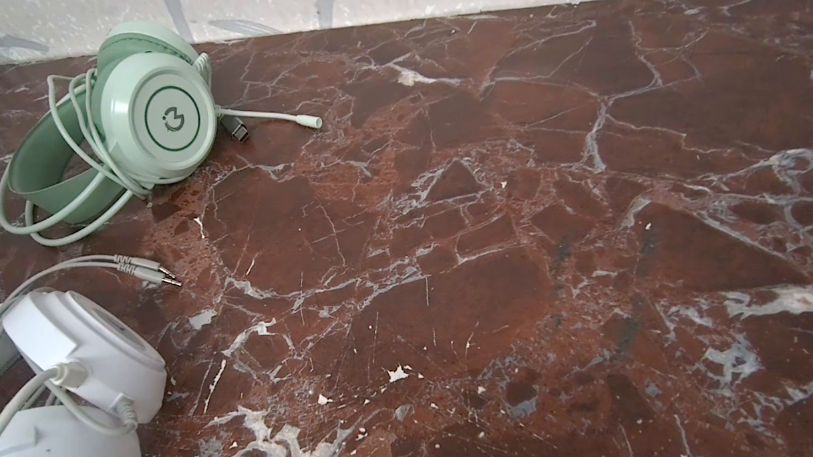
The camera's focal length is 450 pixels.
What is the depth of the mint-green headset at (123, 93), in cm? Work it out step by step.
Physical span ≈ 13.6 cm
Endpoints: (101, 45), (165, 183)
Span in pixels = √((165 - 101)² + (183 - 45)²) = 152 px
Depth = focal length × physical span / span in pixels = 450 × 13.6 / 152 = 40.3 cm
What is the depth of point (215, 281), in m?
0.361
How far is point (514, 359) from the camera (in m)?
0.278
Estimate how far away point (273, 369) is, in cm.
30.8
